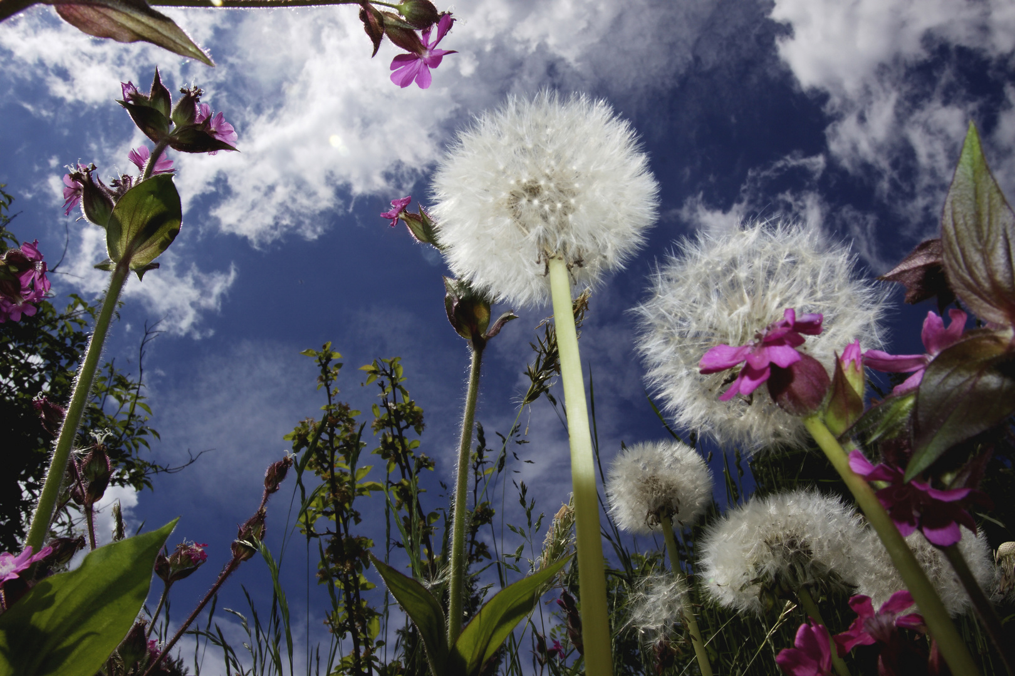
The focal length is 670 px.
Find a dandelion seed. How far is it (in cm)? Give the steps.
Position in the image: (740, 311)
Endpoints: (653, 388), (848, 250)
Size in pixels = √((848 − 653)² + (388 − 250)²) = 239 px
True size ≈ 5.4 cm
Depth = focal length × true size / size in pixels = 670 × 5.4 / 239 = 15.1 cm
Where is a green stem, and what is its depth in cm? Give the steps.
Position in the image: (462, 502)
Endpoints: (450, 646), (474, 345)
Size in pixels = √((474 − 450)² + (646 − 345)²) = 302 px
True size ≈ 8.4 cm
Depth = focal length × true size / size in pixels = 670 × 8.4 / 302 = 18.6 cm
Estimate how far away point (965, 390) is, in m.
0.079
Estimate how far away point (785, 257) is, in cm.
15.8
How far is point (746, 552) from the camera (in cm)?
21.7
